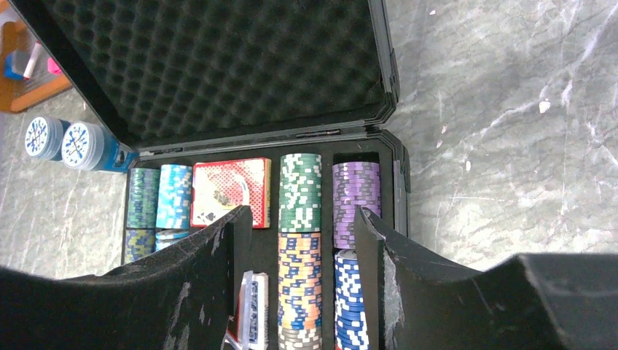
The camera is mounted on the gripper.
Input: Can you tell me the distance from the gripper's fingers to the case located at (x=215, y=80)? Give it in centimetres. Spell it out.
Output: Twenty-one centimetres
